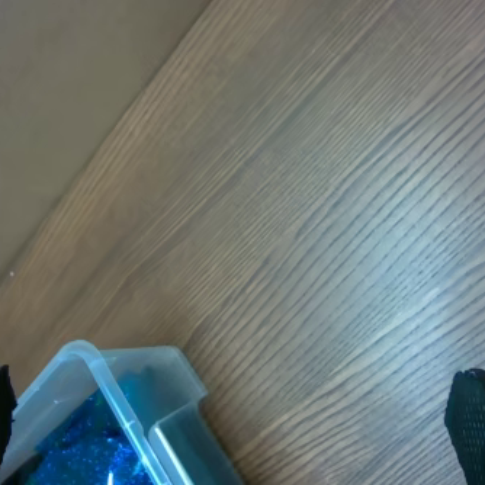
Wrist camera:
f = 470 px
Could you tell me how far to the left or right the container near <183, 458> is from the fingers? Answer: 4.0 cm left or so.
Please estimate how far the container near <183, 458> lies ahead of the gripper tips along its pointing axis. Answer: About 20.1 cm along the axis.
